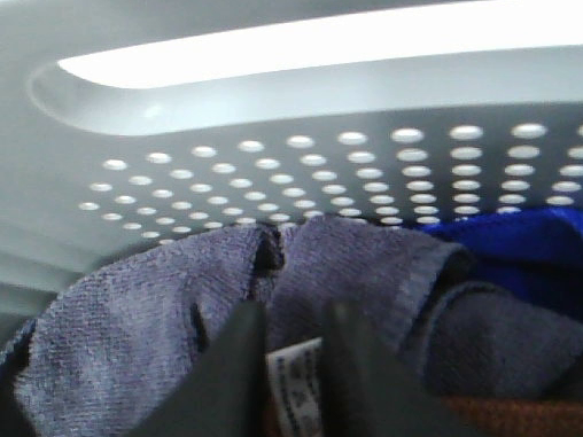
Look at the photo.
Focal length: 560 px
Query: how far away is the spot at pixel (304, 283) from the camera in this shot
[centimeters]
Result: 14.0
Query: how far away is the grey cloth at (133, 332) from the camera in this shot
[centimeters]
Result: 15.2
Query: how far away is the blue cloth at (546, 254) from the camera in this shot
[centimeters]
Result: 14.5
